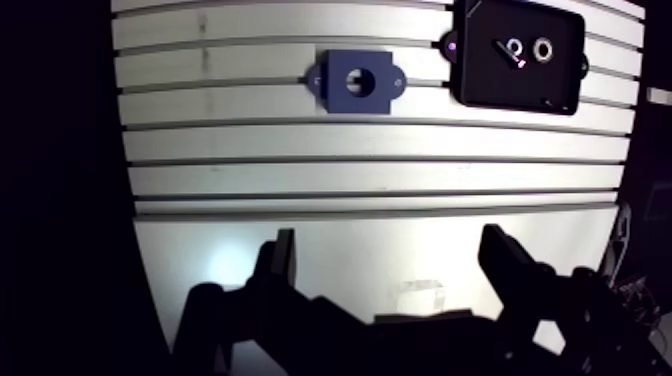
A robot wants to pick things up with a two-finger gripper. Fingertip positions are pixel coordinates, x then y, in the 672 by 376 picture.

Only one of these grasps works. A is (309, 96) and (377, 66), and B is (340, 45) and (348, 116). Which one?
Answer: B

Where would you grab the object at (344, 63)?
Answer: [[347, 117], [348, 44]]

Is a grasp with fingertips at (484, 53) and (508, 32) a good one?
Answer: Yes

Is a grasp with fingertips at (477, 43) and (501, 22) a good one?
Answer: No

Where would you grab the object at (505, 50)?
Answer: [[498, 73], [528, 49]]

